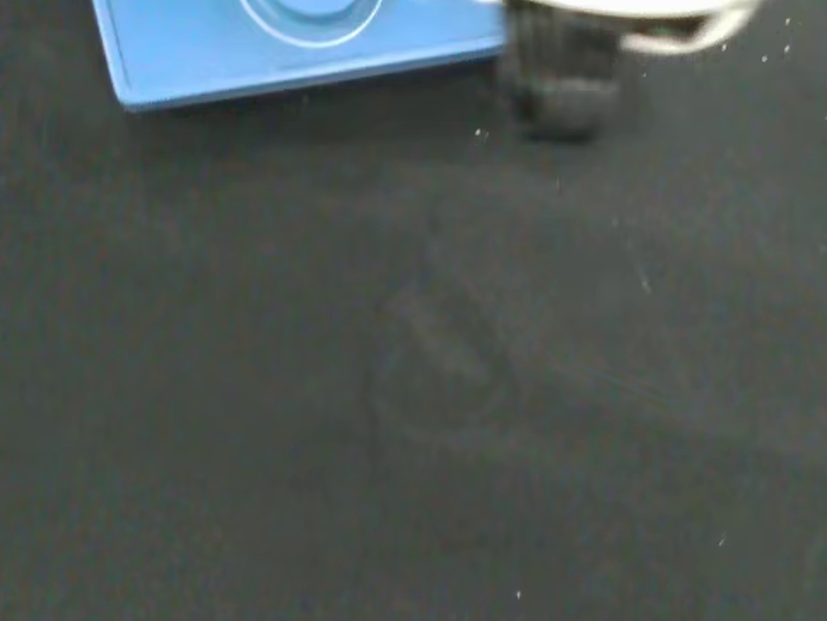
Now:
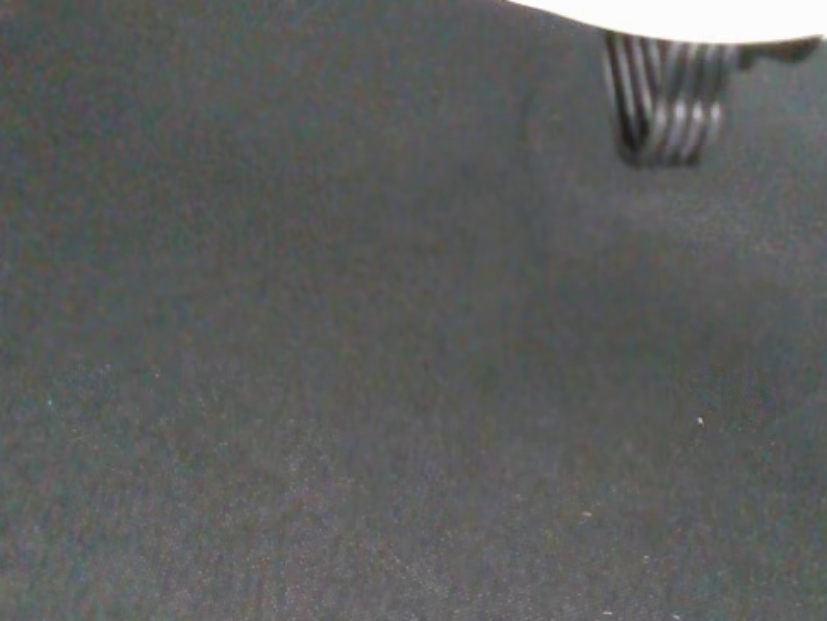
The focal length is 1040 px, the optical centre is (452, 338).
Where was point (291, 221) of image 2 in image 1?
[196, 474]
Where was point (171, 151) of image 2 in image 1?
[104, 430]
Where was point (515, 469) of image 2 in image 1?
out of view
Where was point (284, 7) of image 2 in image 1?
[187, 322]
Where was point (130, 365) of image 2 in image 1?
[72, 597]
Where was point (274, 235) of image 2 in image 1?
[183, 485]
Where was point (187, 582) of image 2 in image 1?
out of view
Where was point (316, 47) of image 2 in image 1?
[212, 347]
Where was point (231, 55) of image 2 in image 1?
[148, 358]
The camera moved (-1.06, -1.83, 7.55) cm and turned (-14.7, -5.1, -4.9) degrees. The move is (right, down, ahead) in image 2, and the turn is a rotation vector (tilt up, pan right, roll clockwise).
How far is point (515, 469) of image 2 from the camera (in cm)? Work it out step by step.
In image 1: out of view, so can't triangulate
Depth by eye: about 21.3 cm
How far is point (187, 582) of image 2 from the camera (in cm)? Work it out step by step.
In image 1: out of view, so can't triangulate
Depth by eye: about 21.0 cm
